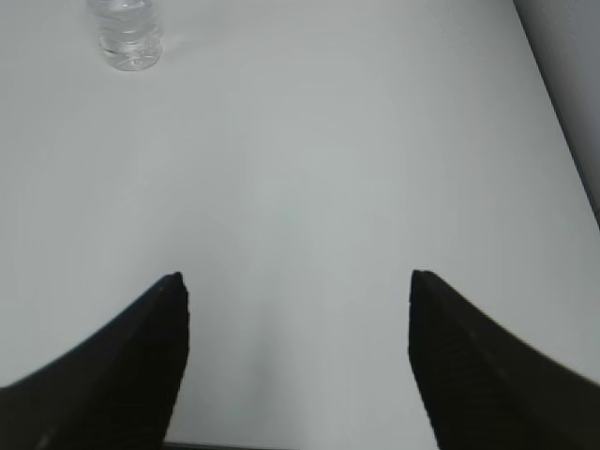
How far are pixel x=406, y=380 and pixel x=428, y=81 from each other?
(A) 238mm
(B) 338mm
B
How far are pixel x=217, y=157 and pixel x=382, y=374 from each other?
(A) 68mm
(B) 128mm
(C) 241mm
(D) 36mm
C
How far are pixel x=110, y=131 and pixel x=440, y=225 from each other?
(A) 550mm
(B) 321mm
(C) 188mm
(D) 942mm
B
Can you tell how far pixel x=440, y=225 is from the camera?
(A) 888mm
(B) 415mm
B
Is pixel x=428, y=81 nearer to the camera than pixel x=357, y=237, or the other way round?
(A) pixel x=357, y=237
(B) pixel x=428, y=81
A
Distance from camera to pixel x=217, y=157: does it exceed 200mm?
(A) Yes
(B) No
A
